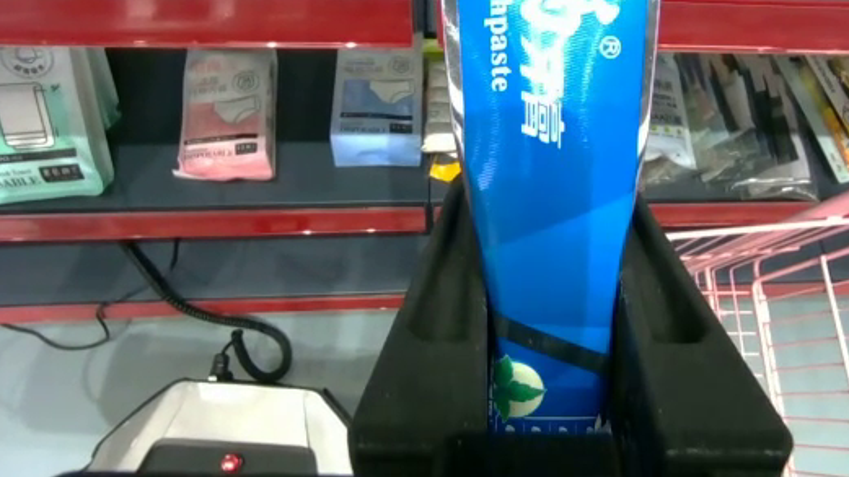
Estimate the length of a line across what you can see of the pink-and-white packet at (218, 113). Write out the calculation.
Physical span: about 11.7 cm
Opposite edges: (183, 113), (272, 115)
Span in the image = sqrt((272 - 183)^2 + (115 - 113)^2) = 89 px
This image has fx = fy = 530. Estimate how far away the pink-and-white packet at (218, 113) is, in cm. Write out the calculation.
Depth = focal length * physical span / span in the image = 530 * 11.7 / 89 = 69.7 cm
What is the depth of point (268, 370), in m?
1.102
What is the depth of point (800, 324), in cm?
121.0
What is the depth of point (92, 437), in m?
1.046
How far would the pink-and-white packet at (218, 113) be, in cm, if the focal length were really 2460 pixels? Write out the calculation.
Depth = focal length * physical span / span in the image = 2460 * 11.7 / 89 = 323.4 cm
